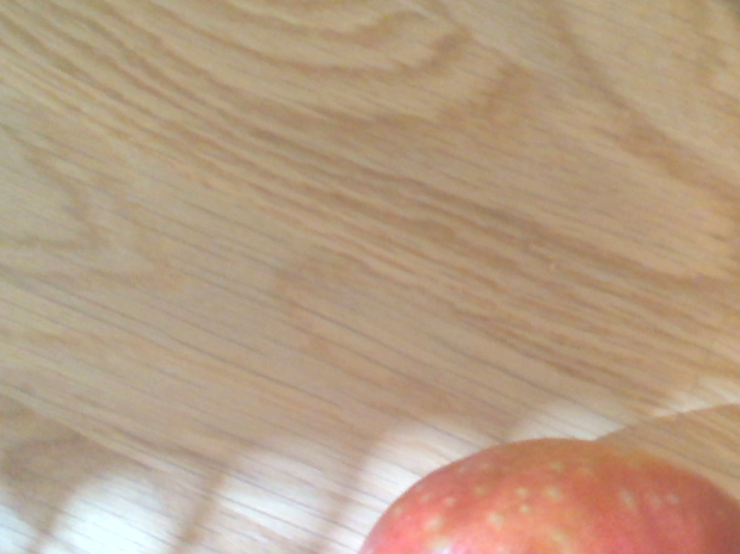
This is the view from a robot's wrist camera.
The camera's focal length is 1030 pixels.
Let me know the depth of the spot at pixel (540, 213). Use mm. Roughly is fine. 216 mm
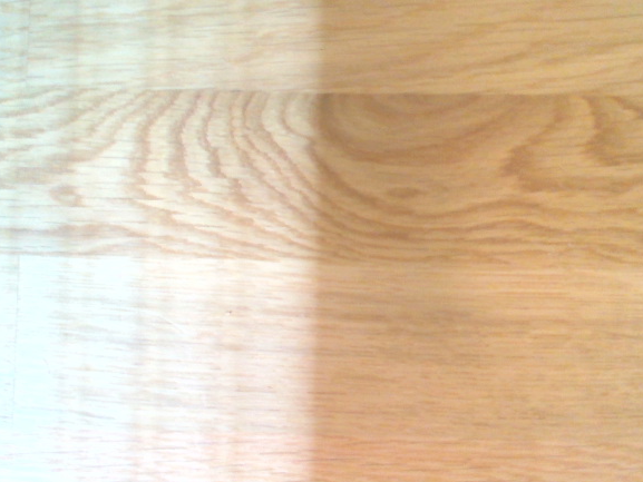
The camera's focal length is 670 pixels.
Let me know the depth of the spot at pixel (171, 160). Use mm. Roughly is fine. 213 mm
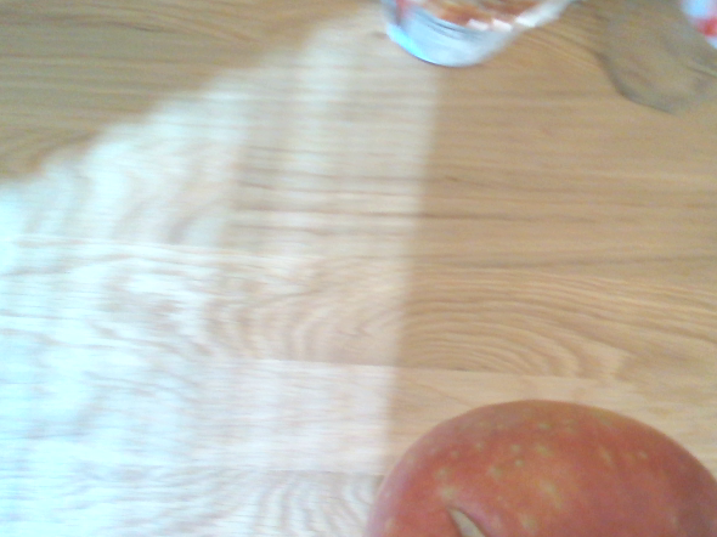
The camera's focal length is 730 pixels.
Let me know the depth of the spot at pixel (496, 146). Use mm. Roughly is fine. 369 mm
